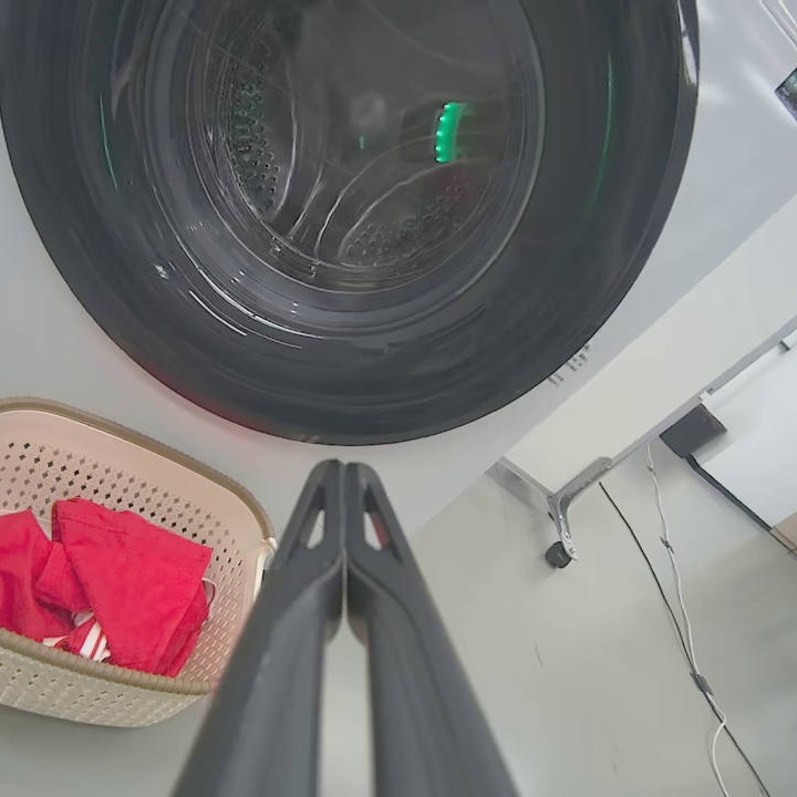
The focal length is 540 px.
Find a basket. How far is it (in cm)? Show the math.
Location: (35, 455)
Edge pixels: (12, 705), (118, 427)
Size in the image = sqrt((118 - 12)^2 + (705 - 427)^2) = 298 px
Physical size ≈ 22.7 cm
Distance = focal length * physical size / size in the image = 540 * 22.7 / 298 = 41.1 cm
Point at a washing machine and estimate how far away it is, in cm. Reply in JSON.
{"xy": [296, 228], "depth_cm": 45.7}
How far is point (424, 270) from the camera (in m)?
0.444
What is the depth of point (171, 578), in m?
0.445
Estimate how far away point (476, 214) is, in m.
0.418
